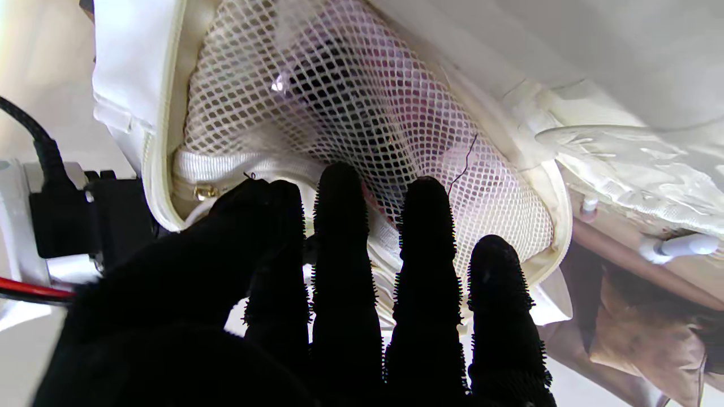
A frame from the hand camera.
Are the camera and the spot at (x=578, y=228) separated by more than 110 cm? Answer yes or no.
No.
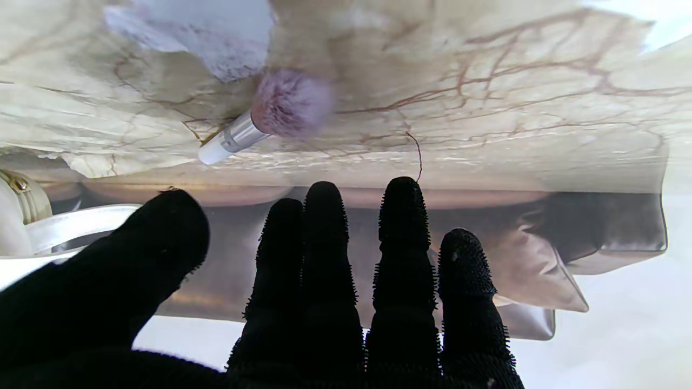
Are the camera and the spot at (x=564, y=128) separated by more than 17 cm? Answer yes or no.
No.
